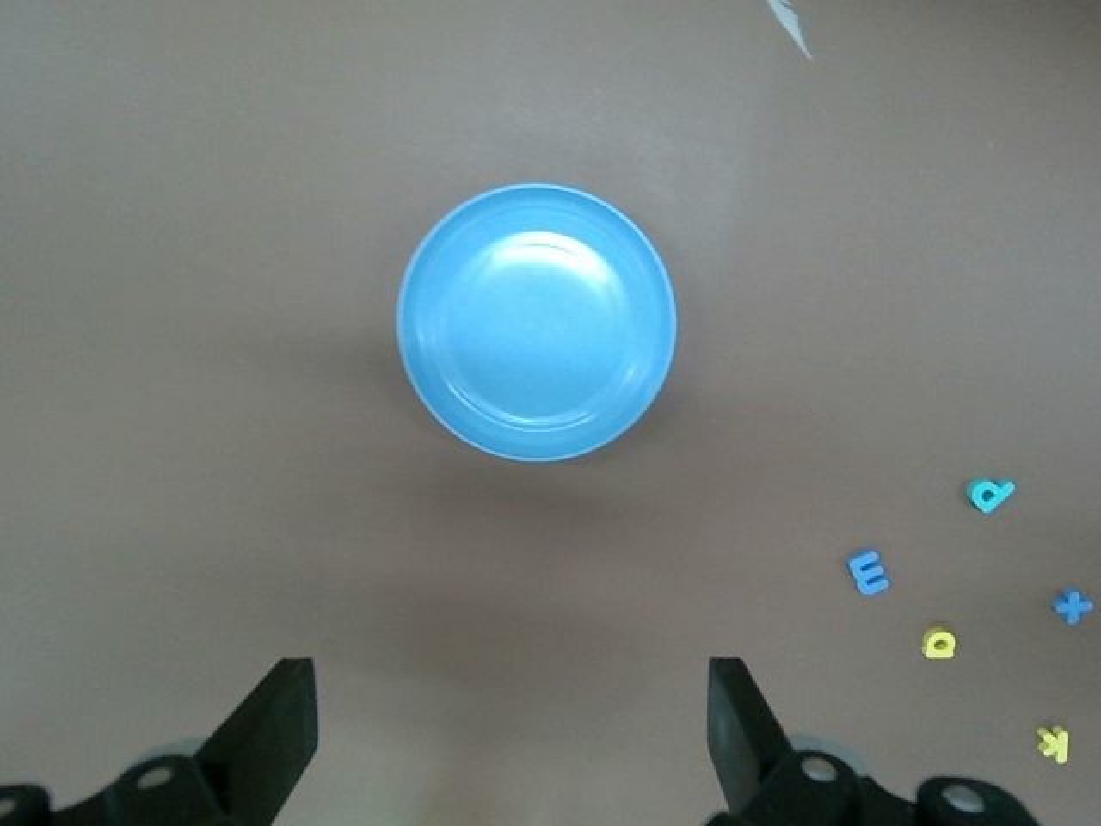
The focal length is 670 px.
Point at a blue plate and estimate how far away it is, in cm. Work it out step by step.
Position in the image: (537, 310)
Edge pixels: (398, 322), (675, 322)
Apparent size = 675 - 398 = 277 px
Real size: about 19.7 cm
Distance = focal length * real size / apparent size = 670 * 19.7 / 277 = 47.6 cm
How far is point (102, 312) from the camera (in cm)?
49.3
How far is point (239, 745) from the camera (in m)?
0.114
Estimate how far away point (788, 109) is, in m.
0.462
